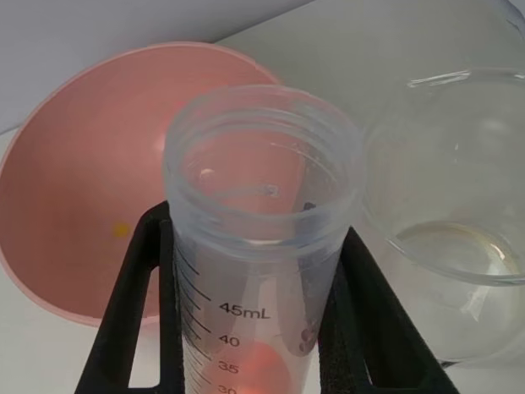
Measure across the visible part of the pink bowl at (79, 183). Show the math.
True size ≈ 14.4 cm
Edge pixels: (16, 283), (194, 43)
Apparent size = √((194 - 16)² + (283 - 43)²) = 299 px
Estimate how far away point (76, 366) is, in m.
0.300
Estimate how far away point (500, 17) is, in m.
0.321
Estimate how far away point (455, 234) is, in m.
0.271
